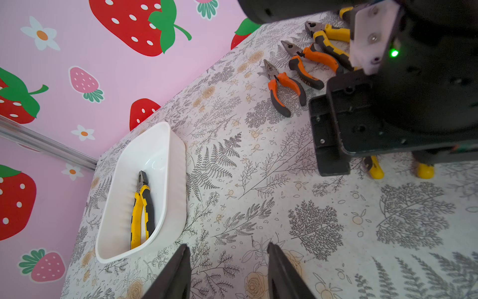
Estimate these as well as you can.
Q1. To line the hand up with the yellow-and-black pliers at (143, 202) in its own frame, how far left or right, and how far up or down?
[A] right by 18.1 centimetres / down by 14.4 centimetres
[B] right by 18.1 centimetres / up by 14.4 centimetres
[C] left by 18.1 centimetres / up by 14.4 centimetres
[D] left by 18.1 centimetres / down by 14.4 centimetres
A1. D

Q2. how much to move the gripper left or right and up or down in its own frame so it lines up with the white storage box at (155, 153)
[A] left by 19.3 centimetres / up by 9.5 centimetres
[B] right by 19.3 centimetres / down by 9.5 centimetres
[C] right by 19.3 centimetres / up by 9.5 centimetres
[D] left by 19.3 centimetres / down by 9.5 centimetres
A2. D

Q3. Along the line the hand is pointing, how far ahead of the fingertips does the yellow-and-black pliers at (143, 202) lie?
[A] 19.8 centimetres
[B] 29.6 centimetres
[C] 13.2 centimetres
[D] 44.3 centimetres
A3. A

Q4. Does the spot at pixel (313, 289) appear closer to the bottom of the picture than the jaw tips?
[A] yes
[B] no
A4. A

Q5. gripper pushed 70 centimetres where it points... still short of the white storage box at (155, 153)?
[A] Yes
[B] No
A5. B

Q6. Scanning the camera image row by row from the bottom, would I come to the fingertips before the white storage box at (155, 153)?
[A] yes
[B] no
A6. A

